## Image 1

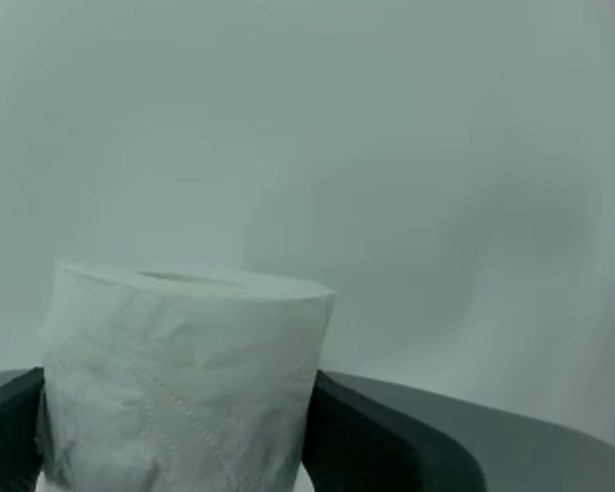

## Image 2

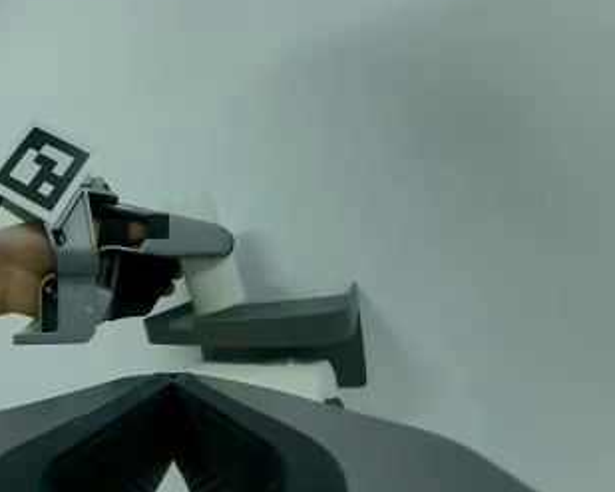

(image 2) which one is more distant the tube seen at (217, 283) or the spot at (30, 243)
the tube seen at (217, 283)
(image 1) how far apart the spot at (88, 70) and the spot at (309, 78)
133 mm
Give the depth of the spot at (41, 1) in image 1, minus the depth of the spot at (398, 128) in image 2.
-155 mm
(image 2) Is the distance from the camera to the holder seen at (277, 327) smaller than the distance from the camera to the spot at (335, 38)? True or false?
true
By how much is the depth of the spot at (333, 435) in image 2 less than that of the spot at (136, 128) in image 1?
65 mm
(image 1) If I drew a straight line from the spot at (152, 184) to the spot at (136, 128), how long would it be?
34 mm
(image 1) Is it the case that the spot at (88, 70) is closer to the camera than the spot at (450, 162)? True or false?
true
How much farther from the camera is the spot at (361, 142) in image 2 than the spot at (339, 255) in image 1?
79 mm
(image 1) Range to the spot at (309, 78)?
168 mm
